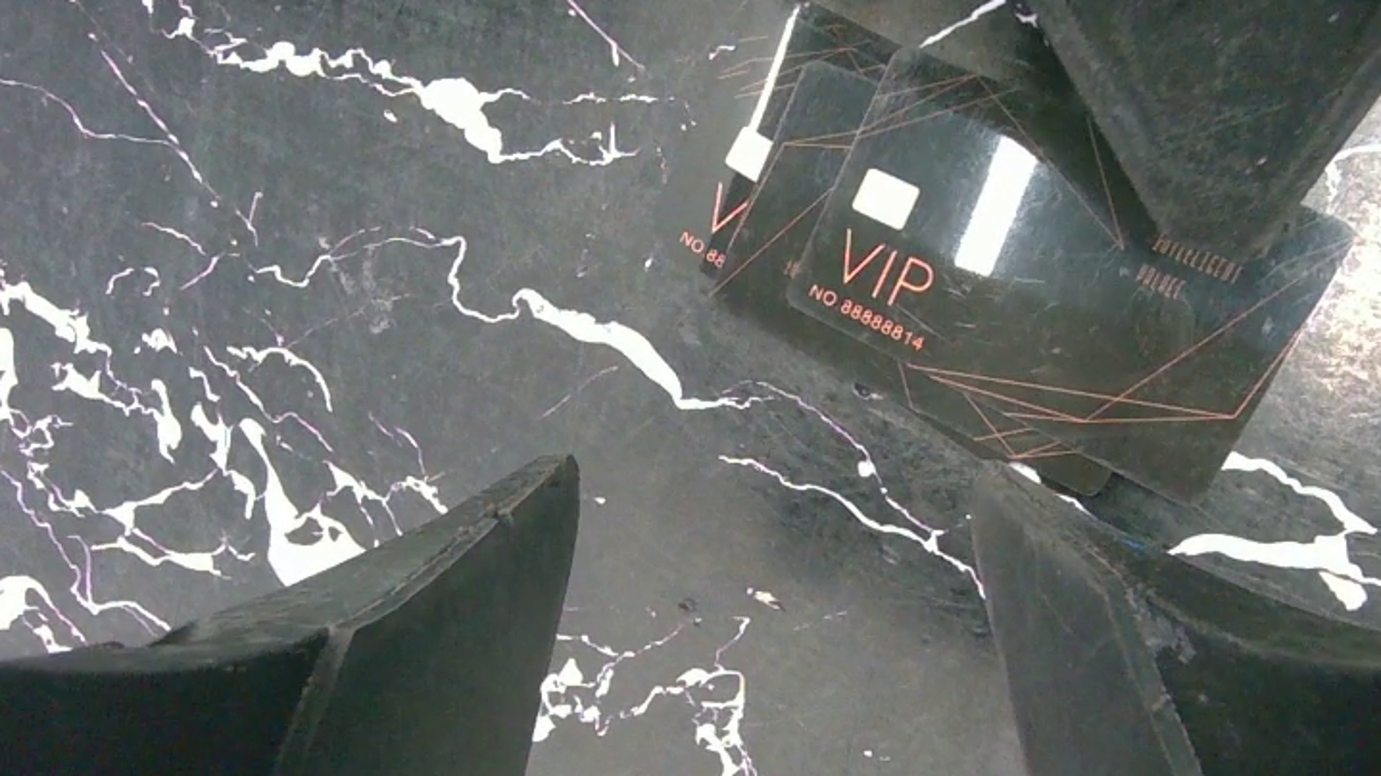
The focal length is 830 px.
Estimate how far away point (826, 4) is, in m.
0.167
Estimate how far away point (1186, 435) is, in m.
0.147
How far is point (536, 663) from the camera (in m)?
0.127
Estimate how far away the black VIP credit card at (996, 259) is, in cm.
15.1
